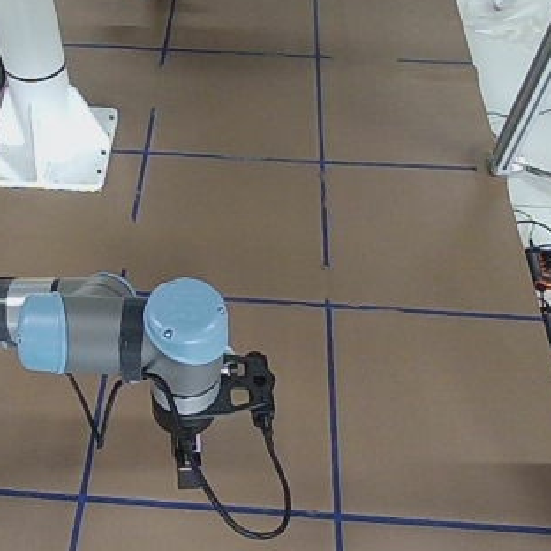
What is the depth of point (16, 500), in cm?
102.1
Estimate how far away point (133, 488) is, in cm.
103.1
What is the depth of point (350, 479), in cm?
104.0
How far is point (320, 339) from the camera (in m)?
1.19
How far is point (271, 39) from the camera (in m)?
1.75
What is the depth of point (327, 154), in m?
1.48
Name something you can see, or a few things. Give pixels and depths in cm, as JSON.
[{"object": "clear plastic bags", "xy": [500, 15], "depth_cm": 195.3}]
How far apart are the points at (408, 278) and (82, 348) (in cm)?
86.0
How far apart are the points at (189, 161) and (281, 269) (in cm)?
36.0
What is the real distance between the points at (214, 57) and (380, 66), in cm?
42.9
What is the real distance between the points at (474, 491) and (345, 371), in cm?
28.1
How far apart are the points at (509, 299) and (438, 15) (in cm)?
99.3
